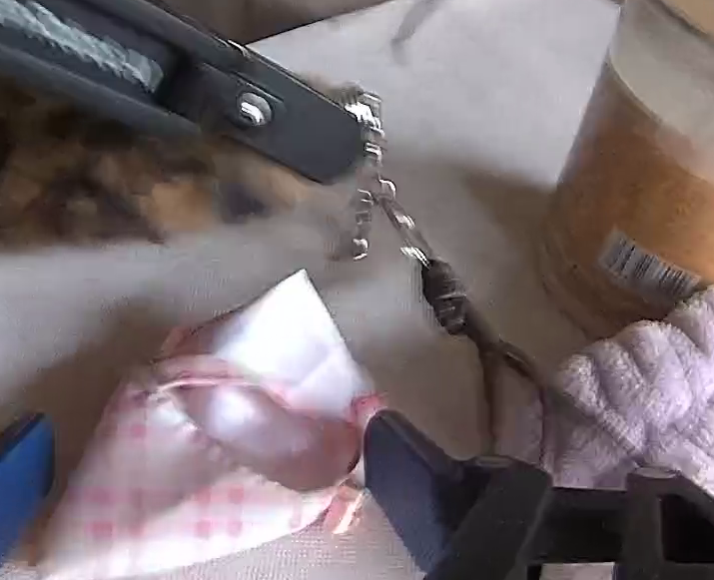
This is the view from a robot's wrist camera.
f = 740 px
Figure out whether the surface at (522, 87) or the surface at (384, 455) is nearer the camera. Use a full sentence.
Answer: Comparing how far the surface at (384, 455) and the surface at (522, 87) are from the camera, the nearer is the surface at (384, 455).
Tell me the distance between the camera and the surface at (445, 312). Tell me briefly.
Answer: The surface at (445, 312) is at a depth of 21 cm.
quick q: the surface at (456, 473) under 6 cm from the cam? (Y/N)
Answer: N
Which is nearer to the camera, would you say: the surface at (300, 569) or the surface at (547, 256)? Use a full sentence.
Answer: Between the surface at (300, 569) and the surface at (547, 256), the one closer to the camera is the surface at (300, 569).
